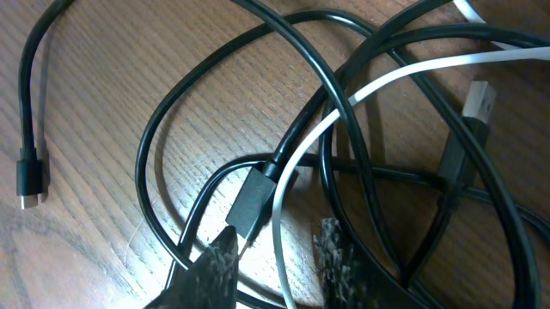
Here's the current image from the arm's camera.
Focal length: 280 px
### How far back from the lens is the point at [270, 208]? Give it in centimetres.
approximately 11.3 cm

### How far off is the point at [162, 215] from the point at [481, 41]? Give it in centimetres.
approximately 14.8 cm

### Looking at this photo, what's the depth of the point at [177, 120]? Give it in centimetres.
approximately 12.8 cm

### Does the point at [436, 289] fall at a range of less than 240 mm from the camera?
yep

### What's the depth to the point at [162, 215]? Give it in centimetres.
approximately 13.3 cm

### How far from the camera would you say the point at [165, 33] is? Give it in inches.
approximately 5.1 in

